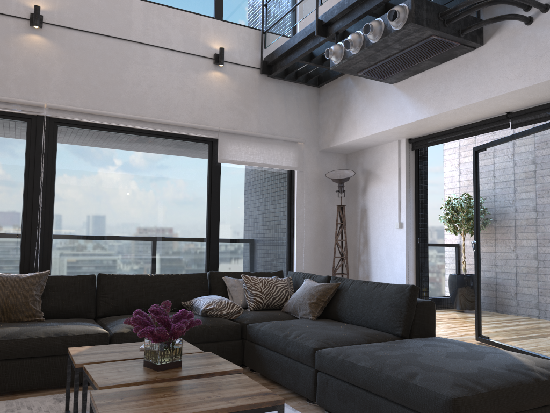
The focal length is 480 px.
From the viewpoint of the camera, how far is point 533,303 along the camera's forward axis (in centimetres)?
424

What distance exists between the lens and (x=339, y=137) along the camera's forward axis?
5.17 m

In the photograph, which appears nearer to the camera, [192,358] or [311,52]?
[192,358]

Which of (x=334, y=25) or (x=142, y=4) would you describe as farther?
(x=142, y=4)

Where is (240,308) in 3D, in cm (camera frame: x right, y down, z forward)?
(-28, 76, 382)

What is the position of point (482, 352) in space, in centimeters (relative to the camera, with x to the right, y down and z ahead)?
(112, 74, 256)

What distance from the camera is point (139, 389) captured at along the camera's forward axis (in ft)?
6.24

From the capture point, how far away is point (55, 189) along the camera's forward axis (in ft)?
13.9

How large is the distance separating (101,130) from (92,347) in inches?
95.5

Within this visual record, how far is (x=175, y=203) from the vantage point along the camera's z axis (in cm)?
477

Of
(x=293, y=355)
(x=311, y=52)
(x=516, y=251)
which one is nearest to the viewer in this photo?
(x=293, y=355)

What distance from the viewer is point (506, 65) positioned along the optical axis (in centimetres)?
341

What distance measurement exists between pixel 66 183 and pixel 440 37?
335cm

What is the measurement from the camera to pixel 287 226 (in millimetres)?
5363

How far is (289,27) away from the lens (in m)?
4.74

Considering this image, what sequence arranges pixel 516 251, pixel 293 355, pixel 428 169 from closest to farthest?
pixel 293 355 → pixel 516 251 → pixel 428 169

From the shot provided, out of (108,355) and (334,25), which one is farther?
(334,25)

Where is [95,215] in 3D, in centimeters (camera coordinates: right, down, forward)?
(-166, 1, 440)

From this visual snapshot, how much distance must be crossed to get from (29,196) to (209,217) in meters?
1.66

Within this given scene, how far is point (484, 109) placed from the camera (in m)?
3.81

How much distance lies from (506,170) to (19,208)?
4.50 meters

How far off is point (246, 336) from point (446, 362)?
1.71 m

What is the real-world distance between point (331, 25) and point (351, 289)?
2.30m
